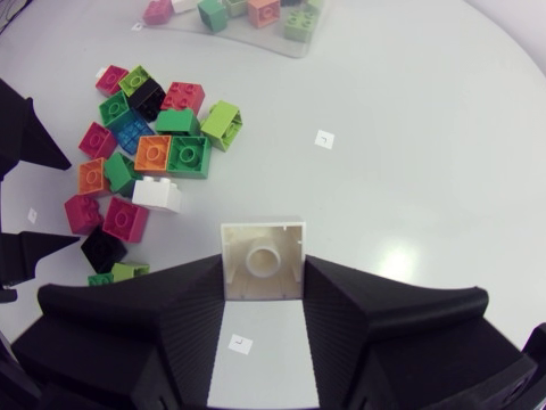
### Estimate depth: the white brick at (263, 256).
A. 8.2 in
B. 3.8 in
B

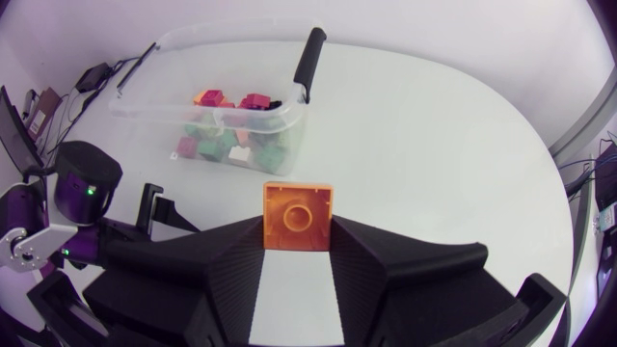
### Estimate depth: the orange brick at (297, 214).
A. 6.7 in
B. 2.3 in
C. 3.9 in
C

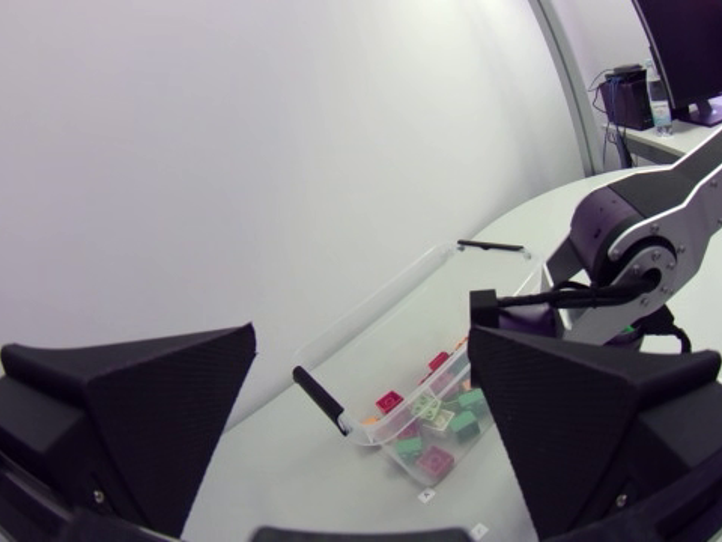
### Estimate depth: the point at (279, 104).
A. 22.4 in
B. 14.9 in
A

